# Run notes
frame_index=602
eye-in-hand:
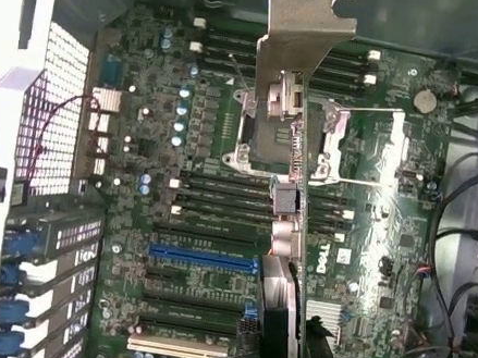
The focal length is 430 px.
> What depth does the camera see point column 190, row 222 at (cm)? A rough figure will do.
37
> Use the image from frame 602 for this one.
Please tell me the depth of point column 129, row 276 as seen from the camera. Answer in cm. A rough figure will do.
38
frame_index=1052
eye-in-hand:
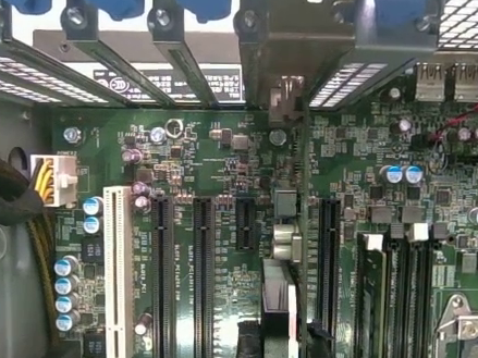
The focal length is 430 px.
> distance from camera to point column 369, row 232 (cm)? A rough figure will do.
21
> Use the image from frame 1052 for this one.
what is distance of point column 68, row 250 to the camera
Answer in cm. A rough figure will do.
21
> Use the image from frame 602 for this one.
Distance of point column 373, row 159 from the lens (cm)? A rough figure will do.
37
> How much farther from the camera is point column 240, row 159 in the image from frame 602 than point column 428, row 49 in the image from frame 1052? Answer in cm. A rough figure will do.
27
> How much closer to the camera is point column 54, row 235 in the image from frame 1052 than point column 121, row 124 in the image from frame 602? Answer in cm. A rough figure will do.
16
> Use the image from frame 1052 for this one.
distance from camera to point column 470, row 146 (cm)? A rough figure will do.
21
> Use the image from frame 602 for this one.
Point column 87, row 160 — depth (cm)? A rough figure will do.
36
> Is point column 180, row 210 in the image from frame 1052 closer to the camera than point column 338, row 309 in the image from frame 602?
yes
